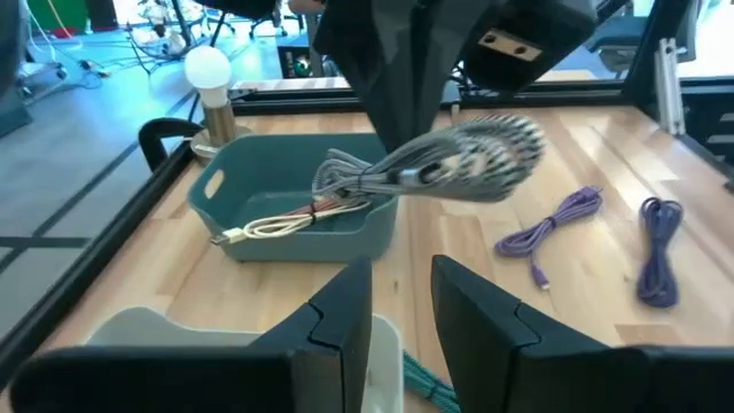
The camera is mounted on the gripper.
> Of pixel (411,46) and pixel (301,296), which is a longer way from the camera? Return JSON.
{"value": "pixel (301,296)"}
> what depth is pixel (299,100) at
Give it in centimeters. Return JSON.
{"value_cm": 70.4}
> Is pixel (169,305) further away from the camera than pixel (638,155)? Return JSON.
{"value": false}
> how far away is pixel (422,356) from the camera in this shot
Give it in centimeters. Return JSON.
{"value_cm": 29.9}
